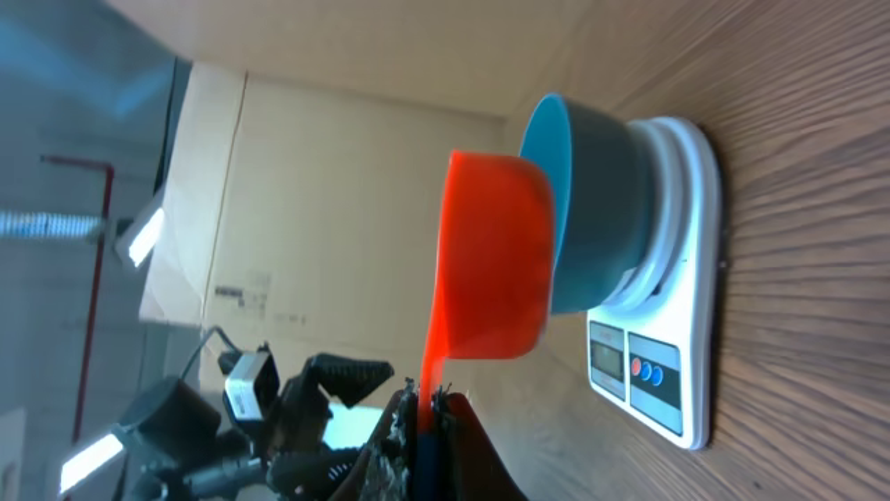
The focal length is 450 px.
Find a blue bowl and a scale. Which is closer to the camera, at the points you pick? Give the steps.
Blue bowl: at (581, 146), depth ≈ 26.8 cm
Scale: at (650, 320), depth ≈ 31.0 cm
Compare the depths: 26.8 < 31.0
Answer: blue bowl
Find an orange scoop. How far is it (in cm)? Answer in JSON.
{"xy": [495, 223], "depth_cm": 9.3}
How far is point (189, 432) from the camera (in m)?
0.39
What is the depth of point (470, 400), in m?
1.13
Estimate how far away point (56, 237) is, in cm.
302.2
